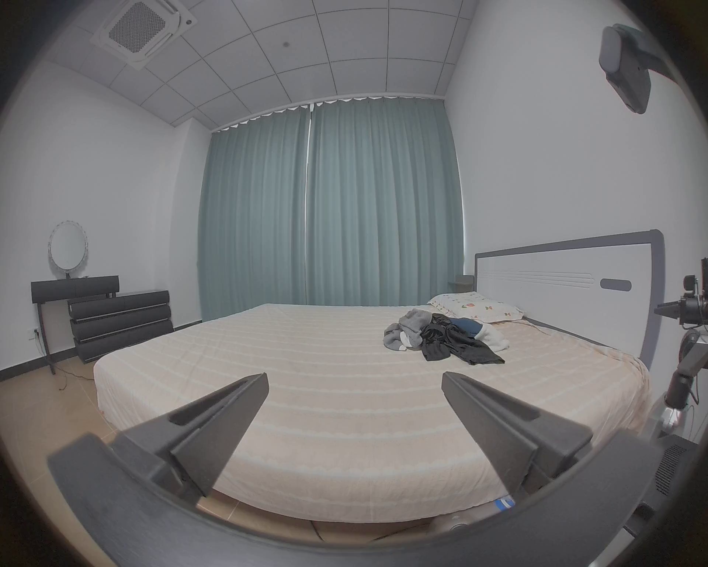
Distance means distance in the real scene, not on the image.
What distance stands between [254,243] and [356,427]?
2.199m

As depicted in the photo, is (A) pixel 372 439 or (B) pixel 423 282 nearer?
(A) pixel 372 439

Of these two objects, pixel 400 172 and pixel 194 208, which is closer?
pixel 400 172

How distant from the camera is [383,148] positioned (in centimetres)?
183.4

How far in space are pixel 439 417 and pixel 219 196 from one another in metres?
2.976

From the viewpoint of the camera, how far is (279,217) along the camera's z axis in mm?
2001

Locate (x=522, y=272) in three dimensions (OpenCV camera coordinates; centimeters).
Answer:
(104.0, -6.3, 93.0)

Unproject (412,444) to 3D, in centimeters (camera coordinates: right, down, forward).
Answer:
(10.9, 29.8, 27.6)

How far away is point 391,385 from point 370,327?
0.535 m

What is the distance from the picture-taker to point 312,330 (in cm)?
95.3

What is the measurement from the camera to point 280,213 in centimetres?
199.6

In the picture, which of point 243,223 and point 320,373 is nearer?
point 320,373

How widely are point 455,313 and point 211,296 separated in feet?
8.971

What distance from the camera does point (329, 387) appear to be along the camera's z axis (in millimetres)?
477

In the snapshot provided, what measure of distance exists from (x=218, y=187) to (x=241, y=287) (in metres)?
1.401

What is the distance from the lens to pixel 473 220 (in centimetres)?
158.7

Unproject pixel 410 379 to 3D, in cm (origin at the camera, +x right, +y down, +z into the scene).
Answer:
(16.5, 27.8, 50.2)

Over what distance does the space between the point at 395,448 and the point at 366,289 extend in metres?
1.707

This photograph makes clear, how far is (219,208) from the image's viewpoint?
2081mm

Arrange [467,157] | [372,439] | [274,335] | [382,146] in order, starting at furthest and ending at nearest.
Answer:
[382,146]
[467,157]
[274,335]
[372,439]

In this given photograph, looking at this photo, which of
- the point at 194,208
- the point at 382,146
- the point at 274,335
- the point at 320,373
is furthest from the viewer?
the point at 194,208

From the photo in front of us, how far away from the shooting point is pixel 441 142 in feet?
5.742

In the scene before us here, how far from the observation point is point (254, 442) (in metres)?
0.270
